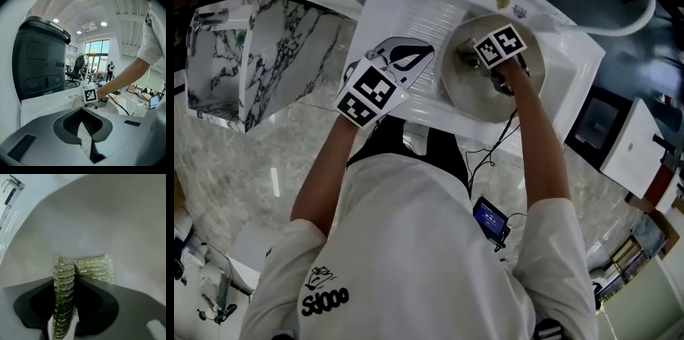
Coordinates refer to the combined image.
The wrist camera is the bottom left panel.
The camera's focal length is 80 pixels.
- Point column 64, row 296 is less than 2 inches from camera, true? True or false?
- False.
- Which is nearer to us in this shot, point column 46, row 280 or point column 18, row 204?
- Point column 46, row 280.
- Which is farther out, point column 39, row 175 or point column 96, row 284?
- Point column 39, row 175.
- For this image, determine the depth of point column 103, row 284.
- Around 3.5 inches.
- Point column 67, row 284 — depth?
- Around 3.6 inches.
